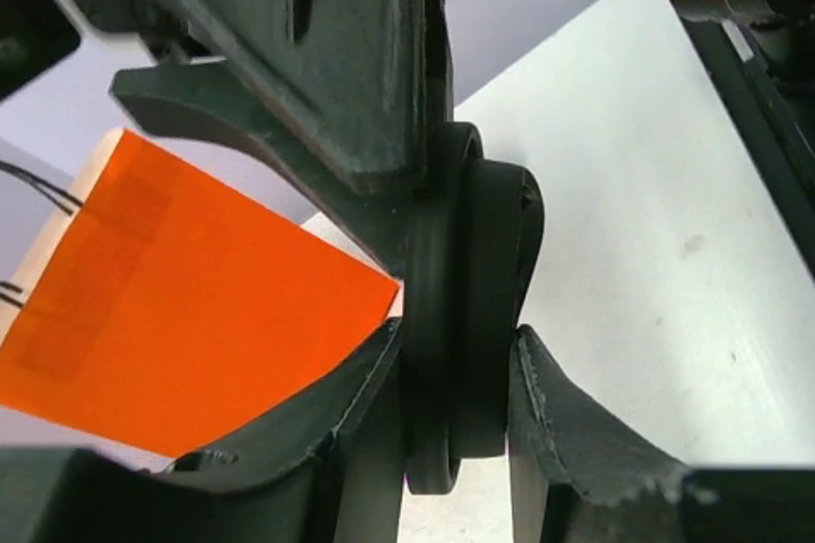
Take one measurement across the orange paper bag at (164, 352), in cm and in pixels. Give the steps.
Actual size: about 20.4 cm
Edges: (115, 440), (251, 202)
Size in pixels = sqrt((251 - 115)^2 + (440 - 202)^2) = 274 px
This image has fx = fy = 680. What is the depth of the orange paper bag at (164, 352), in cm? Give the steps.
Depth = focal length * actual size / size in pixels = 680 * 20.4 / 274 = 50.6 cm
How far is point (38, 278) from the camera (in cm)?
44.8
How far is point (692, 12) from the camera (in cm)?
39.1
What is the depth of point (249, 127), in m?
0.178
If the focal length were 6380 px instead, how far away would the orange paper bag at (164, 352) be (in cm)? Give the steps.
Depth = focal length * actual size / size in pixels = 6380 * 20.4 / 274 = 475.0 cm
